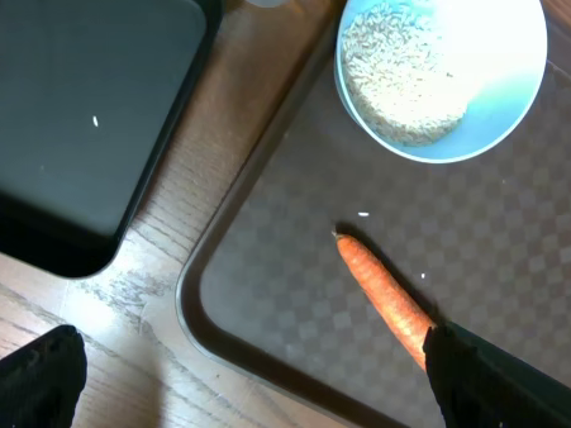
Query: Given the brown serving tray at [262, 226] and the rice at [400, 80], which one is farther from the end-effector's fingertips?
Result: The rice.
Query: Out of the pale-blue bowl at [439, 60] and the carrot at [382, 294], which is farther from where the gripper's fingertips are?
Result: The pale-blue bowl.
